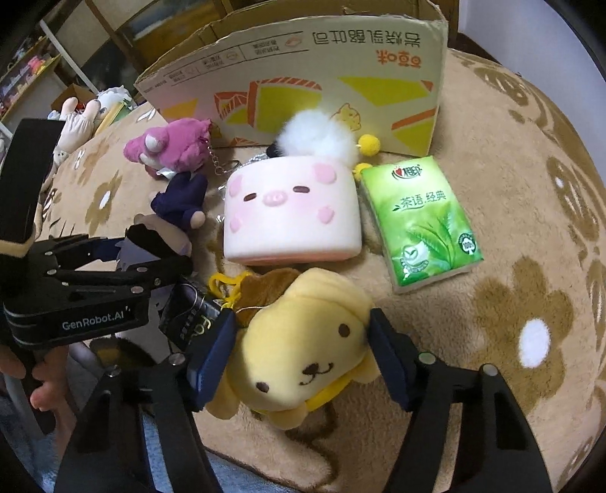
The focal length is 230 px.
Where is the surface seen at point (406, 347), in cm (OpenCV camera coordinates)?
(4.0, 3.6, 7.7)

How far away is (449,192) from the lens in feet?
0.371

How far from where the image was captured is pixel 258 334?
9.6 centimetres

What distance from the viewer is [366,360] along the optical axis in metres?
0.107

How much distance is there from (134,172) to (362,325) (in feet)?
1.116

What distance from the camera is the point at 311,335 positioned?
0.307 ft

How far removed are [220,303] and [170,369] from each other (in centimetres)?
7.7

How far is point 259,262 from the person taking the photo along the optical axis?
12.4cm

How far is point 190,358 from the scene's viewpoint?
0.071 meters

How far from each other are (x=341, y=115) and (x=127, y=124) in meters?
0.515

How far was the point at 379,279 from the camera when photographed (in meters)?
0.136

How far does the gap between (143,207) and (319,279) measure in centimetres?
22.8

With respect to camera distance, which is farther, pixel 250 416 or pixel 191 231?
pixel 191 231

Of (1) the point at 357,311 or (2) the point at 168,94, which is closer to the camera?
(1) the point at 357,311

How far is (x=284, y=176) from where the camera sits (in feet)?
0.361

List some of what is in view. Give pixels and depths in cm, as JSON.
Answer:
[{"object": "yellow dog plush", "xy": [303, 353], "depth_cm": 9.0}, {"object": "pink pig cube", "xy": [292, 212], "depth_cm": 10.7}, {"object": "black packet", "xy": [189, 315], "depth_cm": 14.1}, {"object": "green tissue pack", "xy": [420, 220], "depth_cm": 11.1}, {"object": "open cardboard box", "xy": [303, 65], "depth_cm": 10.6}]

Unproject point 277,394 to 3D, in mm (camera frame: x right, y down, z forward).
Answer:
(-10, 61, 87)

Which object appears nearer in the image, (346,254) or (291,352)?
(291,352)
